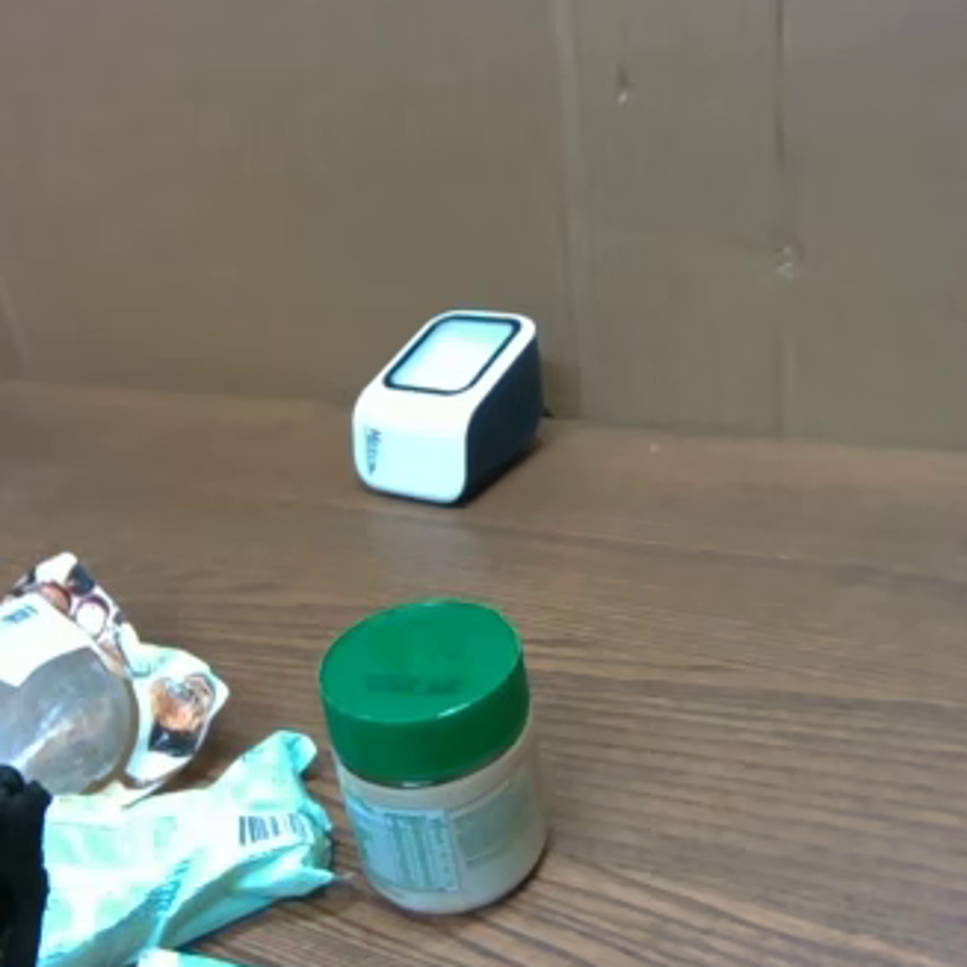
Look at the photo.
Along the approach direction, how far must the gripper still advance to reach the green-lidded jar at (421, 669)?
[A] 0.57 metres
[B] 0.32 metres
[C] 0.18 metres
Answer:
C
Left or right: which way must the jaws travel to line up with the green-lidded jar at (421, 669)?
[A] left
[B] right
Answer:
A
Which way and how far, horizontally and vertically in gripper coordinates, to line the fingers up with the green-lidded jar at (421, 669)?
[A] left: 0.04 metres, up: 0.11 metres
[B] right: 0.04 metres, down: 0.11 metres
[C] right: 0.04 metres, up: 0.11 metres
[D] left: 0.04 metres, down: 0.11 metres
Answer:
D
